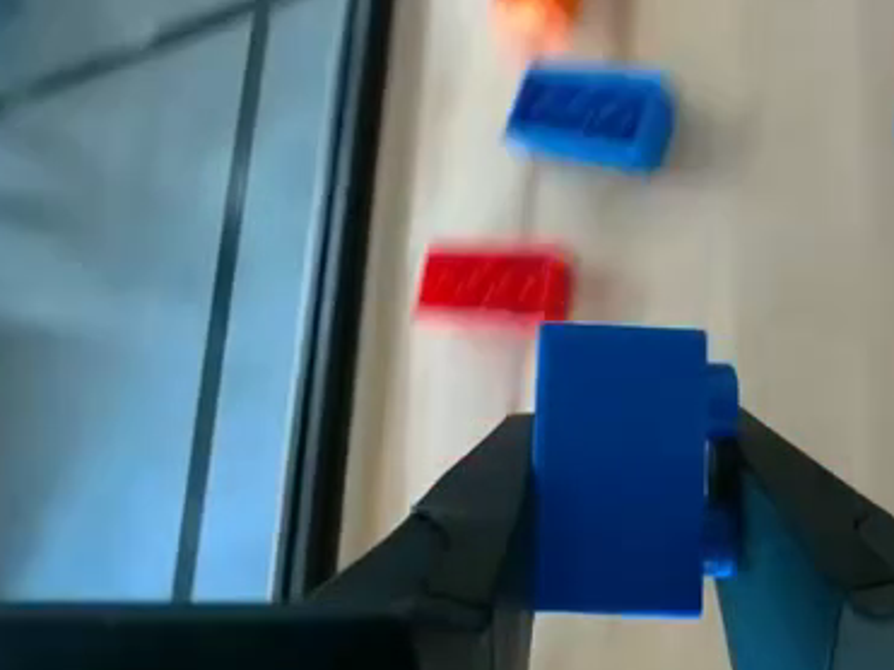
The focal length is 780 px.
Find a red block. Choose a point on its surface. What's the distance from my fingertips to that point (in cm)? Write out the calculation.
Where the fingertips would meet: pixel (622, 454), depth ≈ 11.0 cm
Red block: pixel (504, 285), depth ≈ 31.5 cm
Forward = object depth - fingertip depth = 31.5 - 11.0 = 20.5 cm
Right of the fingertips ≈ -2.8 cm
Down from the fingertips ≈ -3.2 cm
Distance = √(forward² + right² + down²) = √(20.5² + (-2.8)² + (-3.2)²) = 20.9 cm
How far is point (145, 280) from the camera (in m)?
2.066
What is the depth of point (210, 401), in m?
1.825
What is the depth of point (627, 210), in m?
0.313
